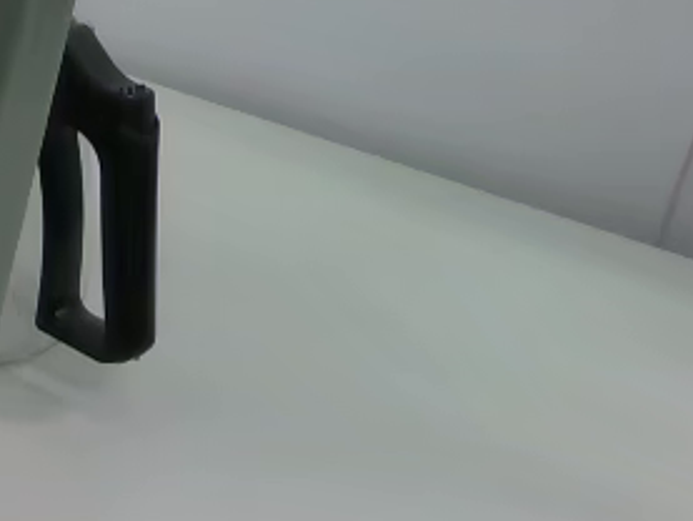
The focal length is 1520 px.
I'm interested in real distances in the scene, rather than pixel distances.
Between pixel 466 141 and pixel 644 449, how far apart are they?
1.084 ft

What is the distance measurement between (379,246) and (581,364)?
0.12 meters

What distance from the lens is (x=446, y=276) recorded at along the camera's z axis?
0.73 metres

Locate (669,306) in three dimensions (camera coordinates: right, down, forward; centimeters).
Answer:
(16.1, 2.3, 77.8)

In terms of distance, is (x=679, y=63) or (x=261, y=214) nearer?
(x=261, y=214)

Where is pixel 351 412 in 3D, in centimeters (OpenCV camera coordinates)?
(0.2, 5.6, 56.8)

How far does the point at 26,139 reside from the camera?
271 mm

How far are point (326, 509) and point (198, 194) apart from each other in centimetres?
28.6

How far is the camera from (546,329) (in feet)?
2.30

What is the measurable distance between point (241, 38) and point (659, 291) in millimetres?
291

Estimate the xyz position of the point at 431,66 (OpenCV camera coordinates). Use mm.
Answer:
(49, -113, 893)

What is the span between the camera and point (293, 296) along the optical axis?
2.160 ft

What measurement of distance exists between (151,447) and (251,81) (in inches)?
17.71

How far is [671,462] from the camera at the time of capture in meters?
0.61

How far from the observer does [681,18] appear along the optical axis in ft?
2.81

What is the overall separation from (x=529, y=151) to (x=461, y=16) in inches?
3.48

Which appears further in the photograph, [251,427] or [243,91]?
[243,91]

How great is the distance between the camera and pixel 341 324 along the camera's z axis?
0.64m

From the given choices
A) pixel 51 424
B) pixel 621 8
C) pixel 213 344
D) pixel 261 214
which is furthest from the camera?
pixel 621 8

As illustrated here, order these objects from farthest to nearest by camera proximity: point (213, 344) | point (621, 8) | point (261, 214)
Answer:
point (621, 8) > point (261, 214) > point (213, 344)

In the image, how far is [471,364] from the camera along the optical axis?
639 mm

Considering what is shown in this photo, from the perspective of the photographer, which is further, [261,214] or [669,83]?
[669,83]

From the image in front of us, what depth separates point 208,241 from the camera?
69.3cm
